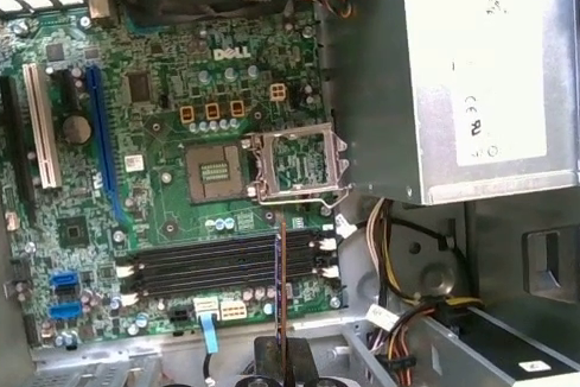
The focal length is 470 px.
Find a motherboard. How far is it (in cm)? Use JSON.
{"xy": [157, 151], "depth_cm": 34.7}
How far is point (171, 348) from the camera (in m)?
0.381
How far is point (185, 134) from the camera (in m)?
0.346
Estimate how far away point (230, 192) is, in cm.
35.0
